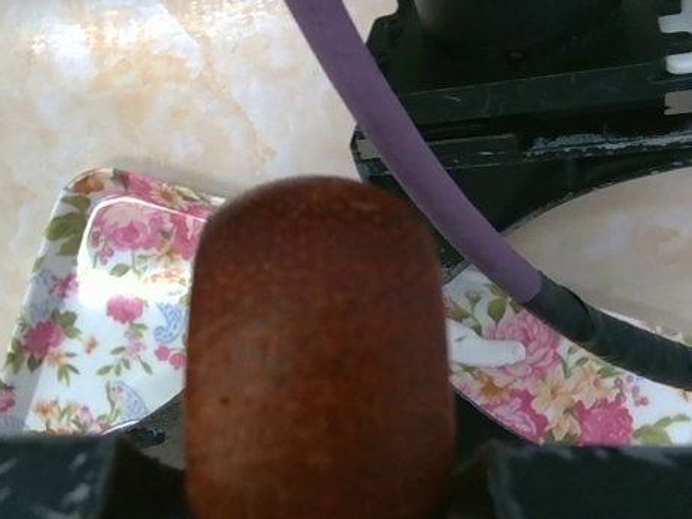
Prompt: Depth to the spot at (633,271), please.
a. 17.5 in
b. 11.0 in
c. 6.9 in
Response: b

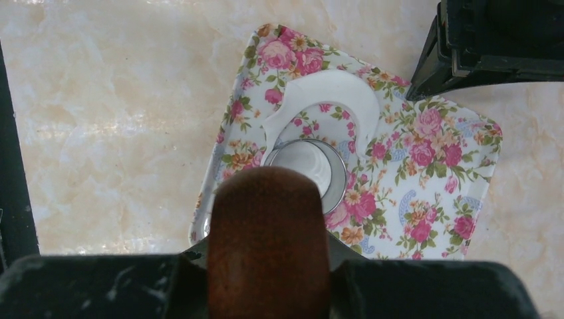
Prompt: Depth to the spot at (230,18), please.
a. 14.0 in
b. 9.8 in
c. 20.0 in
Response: b

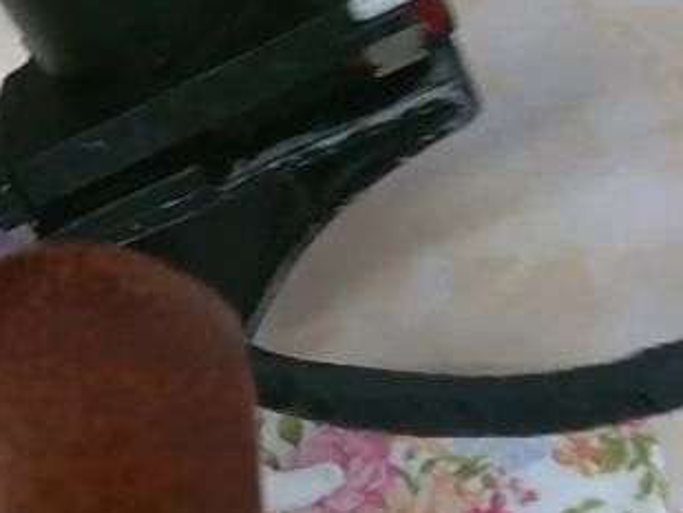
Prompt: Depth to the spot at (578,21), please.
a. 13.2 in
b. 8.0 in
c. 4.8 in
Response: a

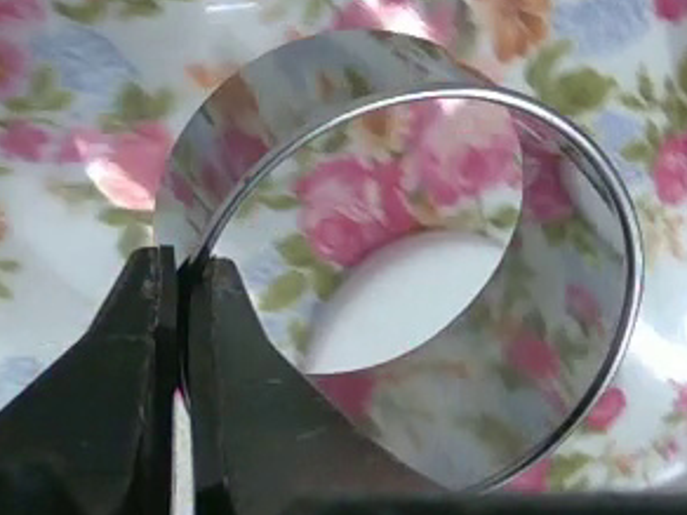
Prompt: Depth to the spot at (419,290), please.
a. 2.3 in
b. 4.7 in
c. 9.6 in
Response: c

